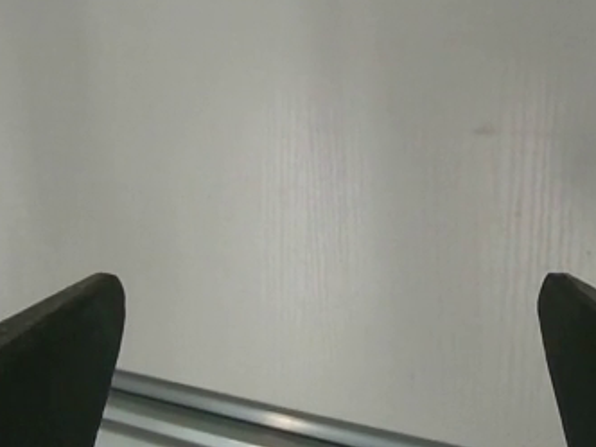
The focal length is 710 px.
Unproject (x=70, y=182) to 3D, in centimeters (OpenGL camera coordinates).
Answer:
(-15.7, 2.9, -49.8)

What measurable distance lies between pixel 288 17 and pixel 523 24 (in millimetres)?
132

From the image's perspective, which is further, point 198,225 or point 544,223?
point 198,225

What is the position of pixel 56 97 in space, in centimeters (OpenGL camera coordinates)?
(-16.5, 8.7, -49.2)

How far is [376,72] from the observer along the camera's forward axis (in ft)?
1.21

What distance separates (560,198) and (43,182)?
35.6 cm

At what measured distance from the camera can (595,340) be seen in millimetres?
116

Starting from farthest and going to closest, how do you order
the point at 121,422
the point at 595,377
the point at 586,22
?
the point at 121,422, the point at 586,22, the point at 595,377

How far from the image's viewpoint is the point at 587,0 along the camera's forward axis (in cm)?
31.1

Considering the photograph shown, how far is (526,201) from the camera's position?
34.1cm

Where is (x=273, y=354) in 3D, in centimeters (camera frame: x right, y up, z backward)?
(-1.4, -7.9, -43.5)

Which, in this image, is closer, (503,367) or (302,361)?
(503,367)

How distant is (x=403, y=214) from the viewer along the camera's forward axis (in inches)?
14.80

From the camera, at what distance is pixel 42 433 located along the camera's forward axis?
0.11 meters

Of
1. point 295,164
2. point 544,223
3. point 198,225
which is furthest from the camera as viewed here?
point 198,225

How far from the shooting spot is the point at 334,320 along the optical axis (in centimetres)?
40.9

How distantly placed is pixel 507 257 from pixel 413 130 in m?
0.08

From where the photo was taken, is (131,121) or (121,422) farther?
(121,422)

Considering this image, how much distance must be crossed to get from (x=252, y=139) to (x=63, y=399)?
0.30m

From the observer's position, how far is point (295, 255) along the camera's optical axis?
415 mm

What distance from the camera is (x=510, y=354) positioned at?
14.15 inches

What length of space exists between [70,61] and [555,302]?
41.8 centimetres

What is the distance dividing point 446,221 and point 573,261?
0.07 metres
